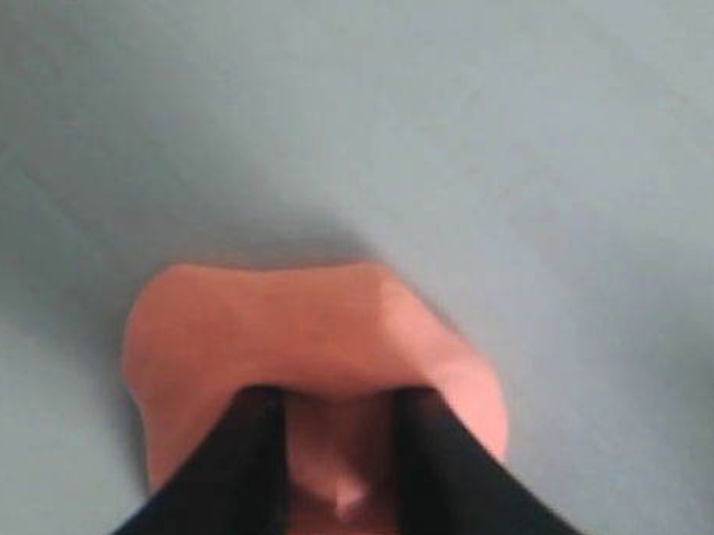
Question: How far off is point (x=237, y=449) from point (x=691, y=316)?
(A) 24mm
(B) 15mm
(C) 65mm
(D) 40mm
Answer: C

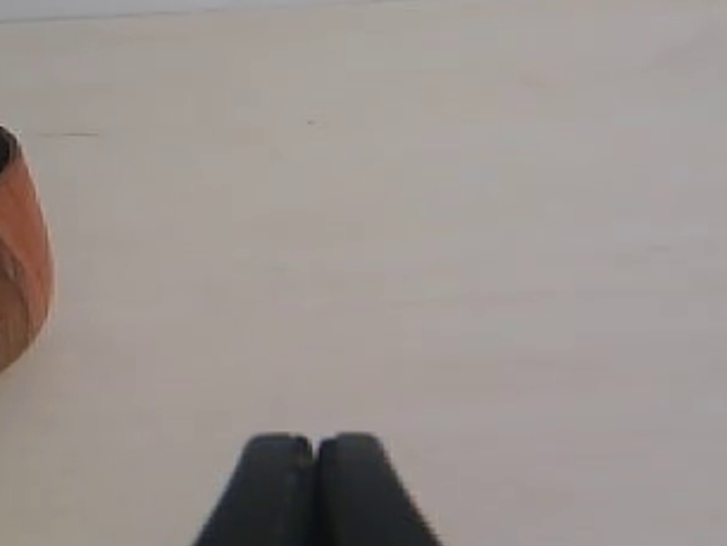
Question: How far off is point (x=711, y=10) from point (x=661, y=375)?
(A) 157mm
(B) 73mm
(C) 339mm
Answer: C

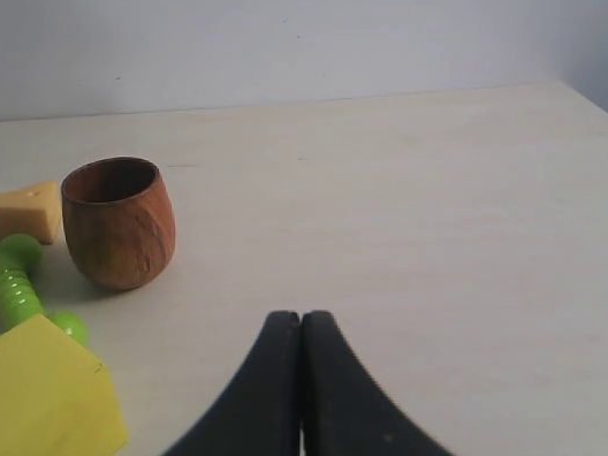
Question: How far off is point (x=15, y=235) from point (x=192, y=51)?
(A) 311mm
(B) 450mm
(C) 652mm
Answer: A

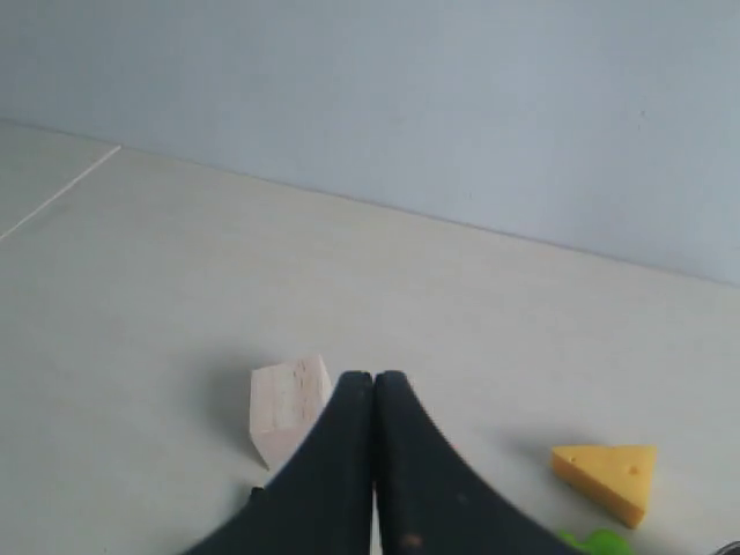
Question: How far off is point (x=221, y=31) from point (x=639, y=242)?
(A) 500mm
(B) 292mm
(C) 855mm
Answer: A

